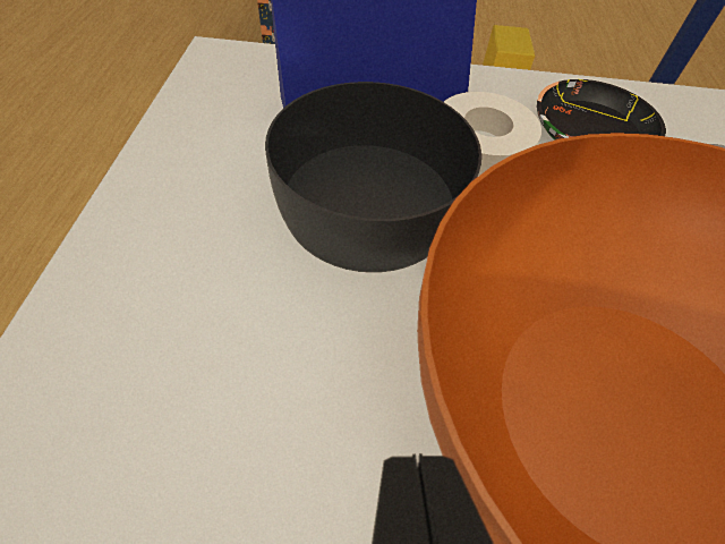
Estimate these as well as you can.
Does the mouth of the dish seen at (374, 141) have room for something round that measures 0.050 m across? Yep
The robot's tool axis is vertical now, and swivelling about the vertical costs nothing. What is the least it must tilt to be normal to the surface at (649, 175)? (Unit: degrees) Approx. 79°
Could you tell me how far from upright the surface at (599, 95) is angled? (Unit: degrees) Approx. 39°
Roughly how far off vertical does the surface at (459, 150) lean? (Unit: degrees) Approx. 3°
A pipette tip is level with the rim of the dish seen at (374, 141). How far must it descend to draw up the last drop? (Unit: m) Approx. 0.042 m
